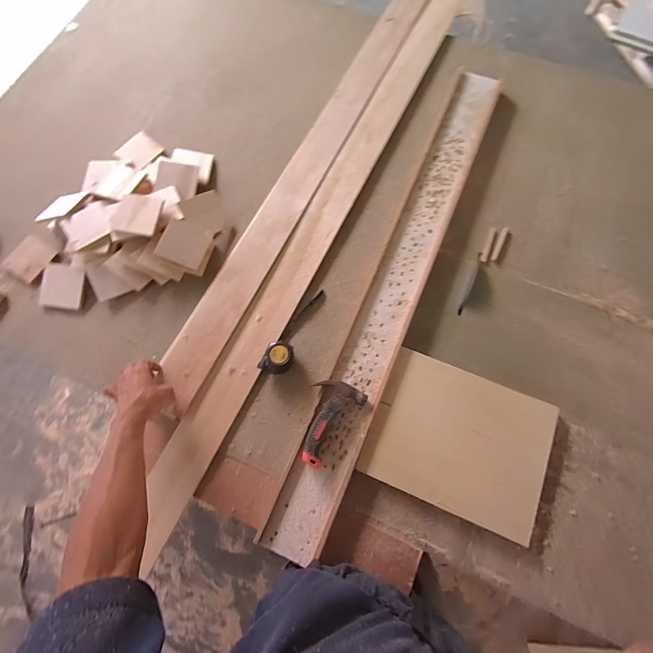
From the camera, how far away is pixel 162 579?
120.7cm

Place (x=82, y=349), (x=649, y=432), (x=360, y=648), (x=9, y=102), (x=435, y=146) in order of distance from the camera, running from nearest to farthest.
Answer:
(x=360, y=648) < (x=649, y=432) < (x=82, y=349) < (x=435, y=146) < (x=9, y=102)

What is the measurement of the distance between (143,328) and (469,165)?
81.4 cm

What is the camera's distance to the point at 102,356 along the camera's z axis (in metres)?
0.709

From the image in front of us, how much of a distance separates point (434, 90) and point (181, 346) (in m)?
0.868

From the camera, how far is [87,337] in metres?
0.717

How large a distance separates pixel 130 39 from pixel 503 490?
4.707 ft

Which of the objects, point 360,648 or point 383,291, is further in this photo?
point 383,291

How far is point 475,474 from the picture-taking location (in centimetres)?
61.2

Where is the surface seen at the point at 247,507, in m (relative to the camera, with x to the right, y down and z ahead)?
(-0.142, 0.328, 0.612)

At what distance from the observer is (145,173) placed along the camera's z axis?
0.771 m

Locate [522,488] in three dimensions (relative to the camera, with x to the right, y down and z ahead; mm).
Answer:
(345, 284, 594)

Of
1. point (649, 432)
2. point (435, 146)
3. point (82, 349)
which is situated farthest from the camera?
point (435, 146)

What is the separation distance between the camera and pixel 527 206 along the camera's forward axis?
2.493ft

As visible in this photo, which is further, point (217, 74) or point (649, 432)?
point (217, 74)

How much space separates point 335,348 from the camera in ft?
2.265

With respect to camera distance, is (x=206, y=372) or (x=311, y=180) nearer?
(x=206, y=372)

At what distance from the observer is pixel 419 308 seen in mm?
692

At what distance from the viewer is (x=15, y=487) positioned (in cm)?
132.7

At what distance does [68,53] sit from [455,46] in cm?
106.4

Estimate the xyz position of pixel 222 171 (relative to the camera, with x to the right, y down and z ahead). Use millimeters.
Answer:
(-251, -374, 815)

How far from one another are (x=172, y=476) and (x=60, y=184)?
776mm

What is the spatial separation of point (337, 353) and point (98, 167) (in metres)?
0.712
